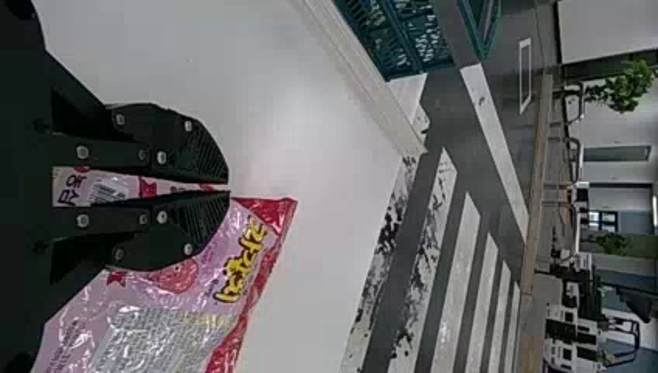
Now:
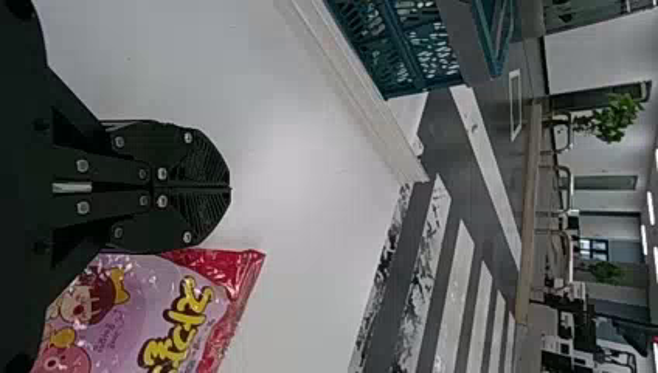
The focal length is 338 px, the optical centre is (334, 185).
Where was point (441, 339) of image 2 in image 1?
[446, 306]
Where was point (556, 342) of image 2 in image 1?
[560, 311]
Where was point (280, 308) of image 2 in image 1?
[302, 255]
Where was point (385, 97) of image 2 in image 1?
[386, 78]
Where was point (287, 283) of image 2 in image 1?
[307, 236]
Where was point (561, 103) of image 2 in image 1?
[573, 72]
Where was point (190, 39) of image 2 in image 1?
[228, 41]
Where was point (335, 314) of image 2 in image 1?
[346, 264]
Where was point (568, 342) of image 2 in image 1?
[573, 311]
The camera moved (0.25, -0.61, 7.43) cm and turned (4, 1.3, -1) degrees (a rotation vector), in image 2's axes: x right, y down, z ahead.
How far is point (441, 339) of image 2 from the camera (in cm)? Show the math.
In image 1: (446, 306)
Lens distortion: small
Corrected for the turn = (446, 306) rotated by (-4, -1.3, 1) degrees = (438, 334)
Disparity in y = 334 − 339 = -5 px, too small to triangulate
Depth by eye ≈ 273.6 cm
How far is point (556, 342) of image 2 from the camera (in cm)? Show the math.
In image 1: (560, 311)
Lens distortion: small
Corrected for the turn = (560, 311) rotated by (-4, -1.3, 1) degrees = (553, 340)
Disparity in x = 553 − 556 = -3 px, too small to triangulate
Depth by eye ≈ 717.3 cm
